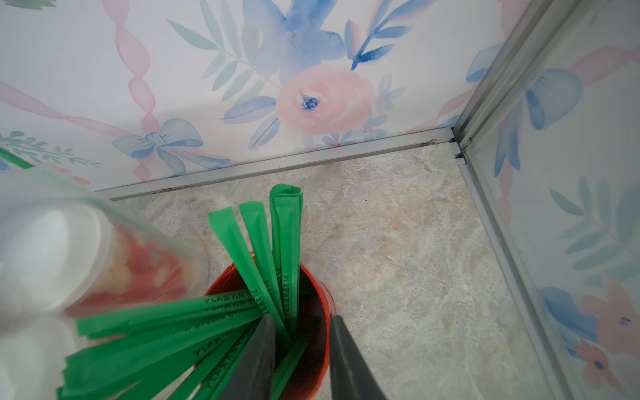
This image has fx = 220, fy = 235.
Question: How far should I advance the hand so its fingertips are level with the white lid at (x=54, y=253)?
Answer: around 7.7 cm

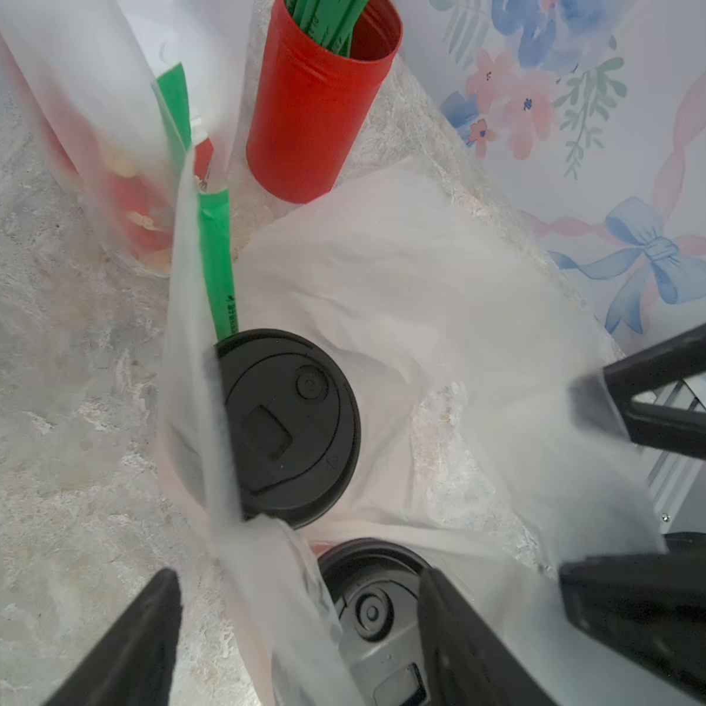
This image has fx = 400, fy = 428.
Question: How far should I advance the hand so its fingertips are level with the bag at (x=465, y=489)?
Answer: around 23.4 cm

